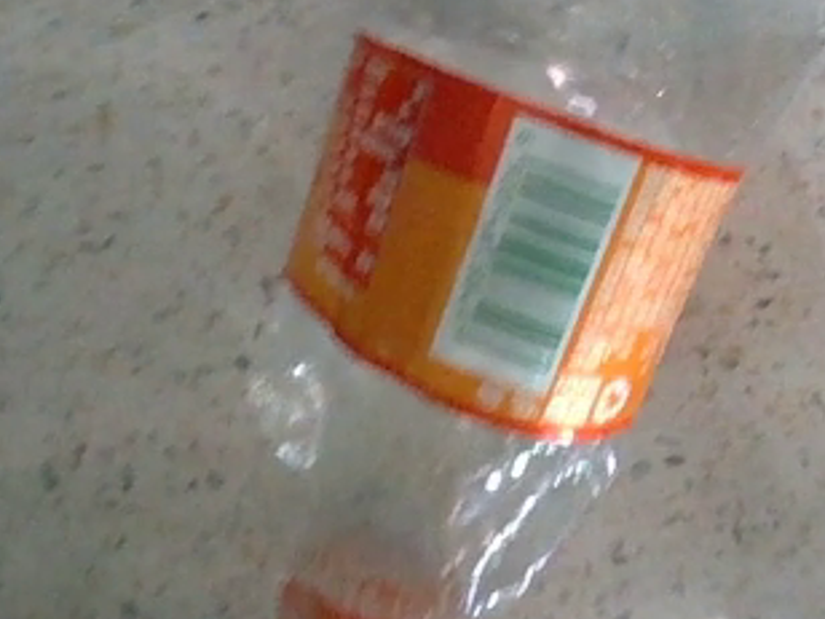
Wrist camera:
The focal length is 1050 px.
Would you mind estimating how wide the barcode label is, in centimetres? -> 1.6 centimeters
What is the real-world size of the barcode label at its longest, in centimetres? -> 3.3 centimeters
